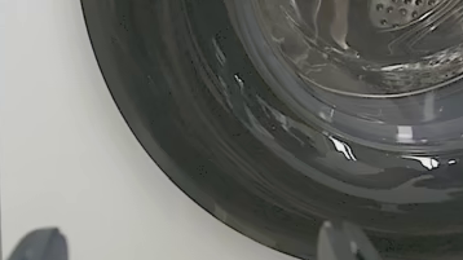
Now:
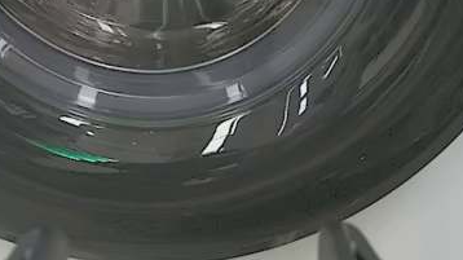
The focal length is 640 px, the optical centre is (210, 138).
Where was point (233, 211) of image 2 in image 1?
[460, 232]
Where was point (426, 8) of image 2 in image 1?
out of view
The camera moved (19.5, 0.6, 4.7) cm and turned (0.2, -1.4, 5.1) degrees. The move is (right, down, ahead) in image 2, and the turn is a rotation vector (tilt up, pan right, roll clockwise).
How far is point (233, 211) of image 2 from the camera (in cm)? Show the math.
Same point in image 1: (460, 232)
Lens distortion: small
Corrected for the turn = (460, 232) rotated by (-0.2, 1.4, -5.1) degrees = (486, 212)
Parallax in x = 486 - 233 = 253 px
Pixels from centre = 486 - 210 = 276 px
Depth = (focal length · move right - pixels from centre · move ahead) / parallax = (640 · 19.5 - 276 · 4.7) / 253 = (12480 - 1297.2) / 253 = 11182.8 / 253 = 44.2 cm
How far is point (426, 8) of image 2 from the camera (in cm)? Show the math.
Same point in image 1: out of view, so can't triangulate
Estimated depth ≈ 37.8 cm
